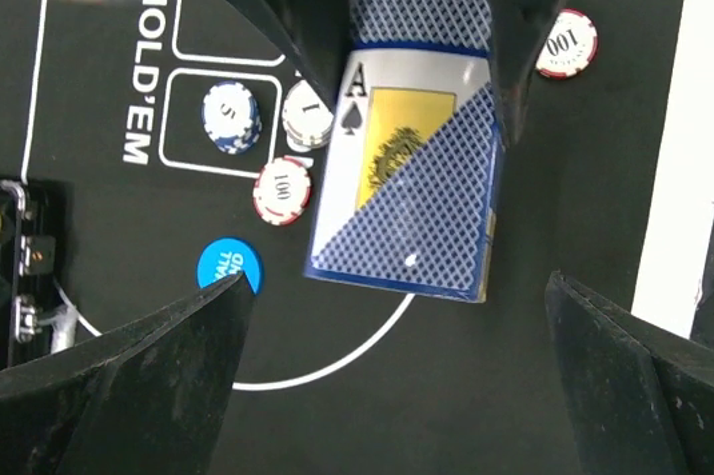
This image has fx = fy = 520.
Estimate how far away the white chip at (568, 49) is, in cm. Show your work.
Real size ≈ 3.9 cm
Edges: (555, 77), (586, 16)
Size in the image = sqrt((586 - 555)^2 + (77 - 16)^2) = 68 px
Distance = focal length * real size / size in the image = 520 * 3.9 / 68 = 29.8 cm
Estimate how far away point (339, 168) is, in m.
0.193
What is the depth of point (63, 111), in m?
0.408
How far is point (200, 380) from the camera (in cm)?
11.5
